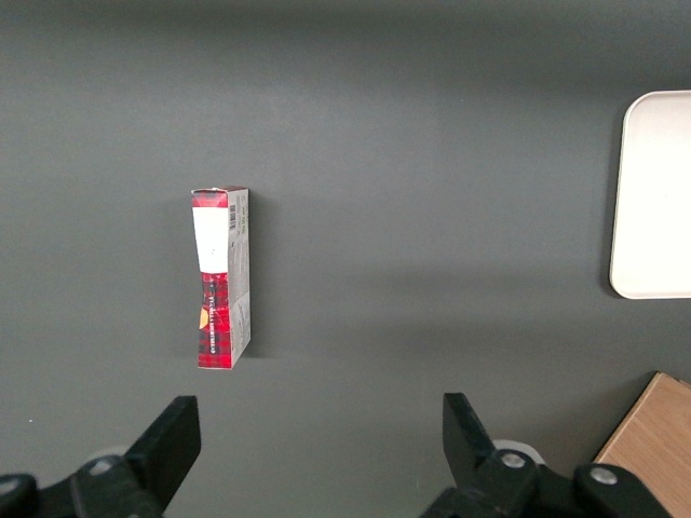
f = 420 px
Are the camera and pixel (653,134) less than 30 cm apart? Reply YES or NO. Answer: NO
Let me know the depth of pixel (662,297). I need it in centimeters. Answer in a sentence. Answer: Its depth is about 56.1 cm.
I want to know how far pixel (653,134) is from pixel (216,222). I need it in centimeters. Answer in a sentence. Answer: I get 53.9 cm.
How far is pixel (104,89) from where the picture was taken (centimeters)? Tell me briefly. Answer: Depth: 50.3 cm.
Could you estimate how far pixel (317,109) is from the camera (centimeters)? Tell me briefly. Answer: Approximately 51.2 cm.
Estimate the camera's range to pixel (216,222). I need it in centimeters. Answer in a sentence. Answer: It's roughly 43.6 cm from the lens.
